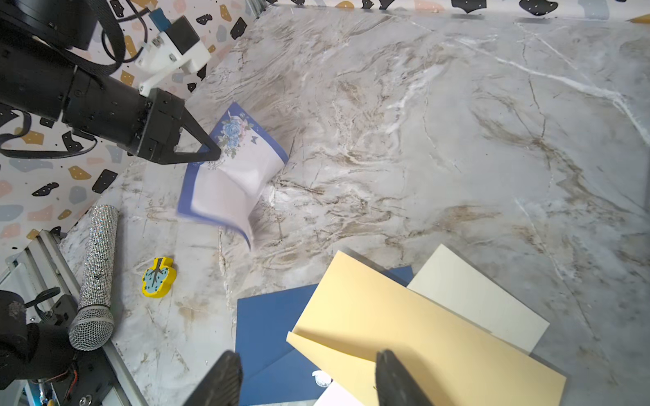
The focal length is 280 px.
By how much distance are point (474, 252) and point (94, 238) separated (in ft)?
1.831

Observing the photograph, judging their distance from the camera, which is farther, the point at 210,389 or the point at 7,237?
the point at 7,237

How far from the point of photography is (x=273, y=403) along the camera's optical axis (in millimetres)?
286

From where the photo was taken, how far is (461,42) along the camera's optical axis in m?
0.458

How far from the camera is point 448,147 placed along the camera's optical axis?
1.227 feet

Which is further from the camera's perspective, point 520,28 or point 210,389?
point 520,28

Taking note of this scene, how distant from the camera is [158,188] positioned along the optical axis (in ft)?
1.659

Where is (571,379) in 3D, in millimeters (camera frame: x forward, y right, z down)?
(240, 205, 138)

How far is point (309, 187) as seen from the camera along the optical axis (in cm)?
40.8

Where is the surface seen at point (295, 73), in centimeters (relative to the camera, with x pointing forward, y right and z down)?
(54.6, -5.9, -23.8)

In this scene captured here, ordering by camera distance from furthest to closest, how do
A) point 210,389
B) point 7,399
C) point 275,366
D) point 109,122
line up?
point 7,399, point 275,366, point 109,122, point 210,389

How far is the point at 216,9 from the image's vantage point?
0.685 metres

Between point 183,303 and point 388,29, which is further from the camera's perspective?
point 388,29

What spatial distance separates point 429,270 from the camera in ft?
0.983

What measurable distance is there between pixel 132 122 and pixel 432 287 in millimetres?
339

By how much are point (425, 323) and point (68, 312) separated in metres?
0.530

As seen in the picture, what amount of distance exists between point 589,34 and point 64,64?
2.004ft

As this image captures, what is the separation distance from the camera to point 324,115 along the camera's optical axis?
0.469 m

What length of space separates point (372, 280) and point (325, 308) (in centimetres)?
5.8

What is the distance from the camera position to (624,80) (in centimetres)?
35.0

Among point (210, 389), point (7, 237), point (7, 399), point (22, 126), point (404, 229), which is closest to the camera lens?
point (210, 389)

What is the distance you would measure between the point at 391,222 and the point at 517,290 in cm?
13.9

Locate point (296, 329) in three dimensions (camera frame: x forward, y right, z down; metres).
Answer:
(0.296, -0.031, 0.128)
